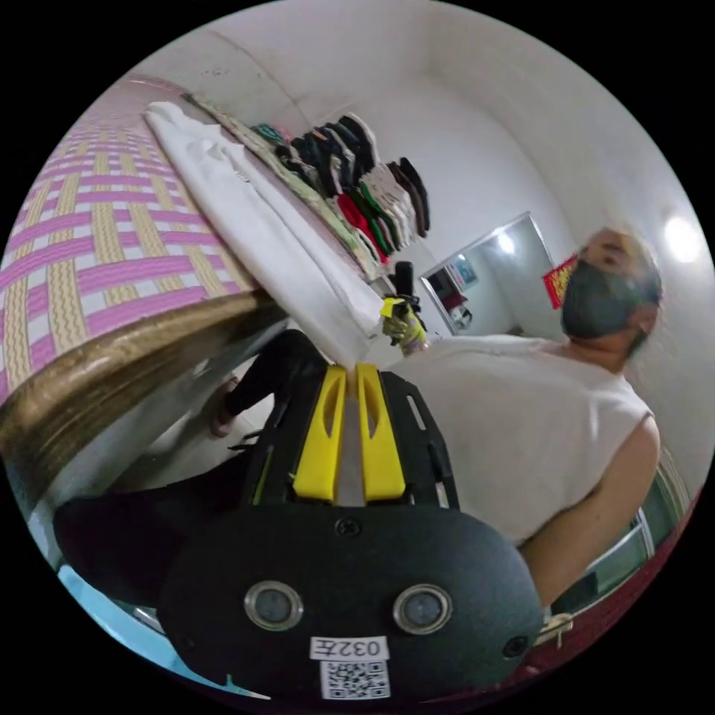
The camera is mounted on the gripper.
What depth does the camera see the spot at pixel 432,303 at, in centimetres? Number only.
200.4
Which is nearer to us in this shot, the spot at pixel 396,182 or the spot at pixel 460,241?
spot at pixel 396,182
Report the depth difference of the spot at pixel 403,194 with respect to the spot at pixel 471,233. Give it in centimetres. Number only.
-88.7
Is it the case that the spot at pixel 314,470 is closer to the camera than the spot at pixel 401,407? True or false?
true
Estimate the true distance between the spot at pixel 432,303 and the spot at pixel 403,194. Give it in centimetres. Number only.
145.2
